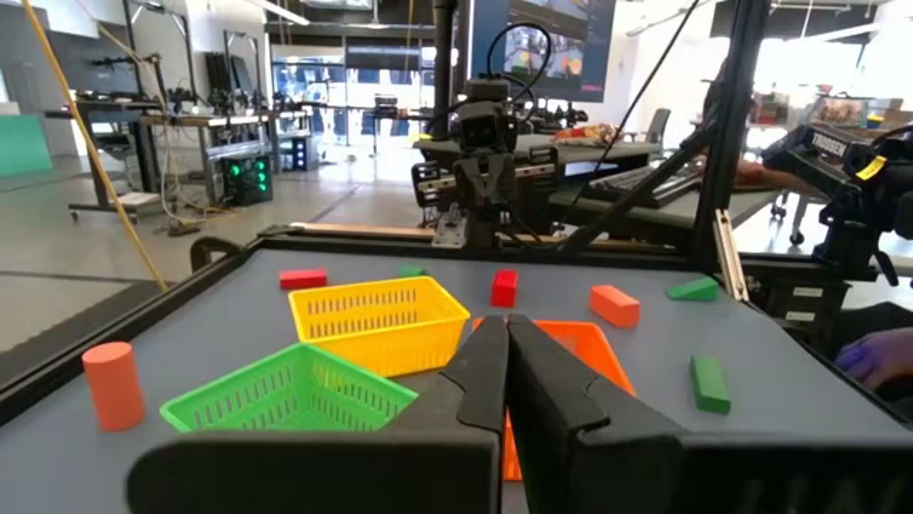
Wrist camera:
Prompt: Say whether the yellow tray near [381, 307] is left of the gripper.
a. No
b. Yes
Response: b

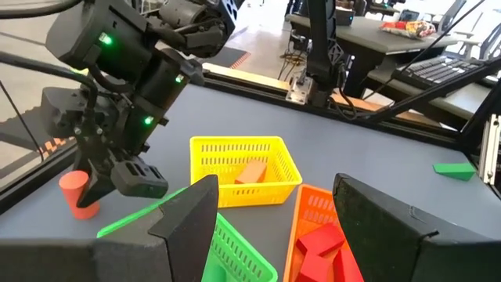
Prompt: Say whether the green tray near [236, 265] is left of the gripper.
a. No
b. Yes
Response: b

